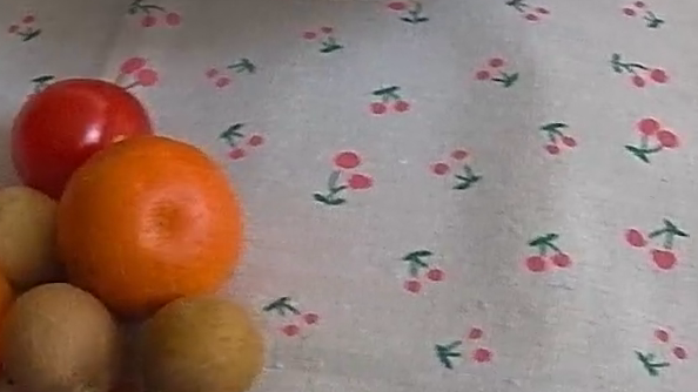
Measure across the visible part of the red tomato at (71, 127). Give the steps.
Real span ≈ 3.4 cm
Edge pixels: (15, 167), (125, 90)
Apparent span = √((125 − 15)² + (167 − 90)²) = 134 px
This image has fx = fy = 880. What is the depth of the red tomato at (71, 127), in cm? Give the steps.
Distance = focal length × real span ÷ apparent span = 880 × 3.4 ÷ 134 = 22.3 cm
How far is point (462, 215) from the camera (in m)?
0.214
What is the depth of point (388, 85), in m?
0.247
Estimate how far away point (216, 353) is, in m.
0.178
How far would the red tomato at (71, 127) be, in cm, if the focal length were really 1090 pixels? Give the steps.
Distance = focal length × real span ÷ apparent span = 1090 × 3.4 ÷ 134 = 27.7 cm
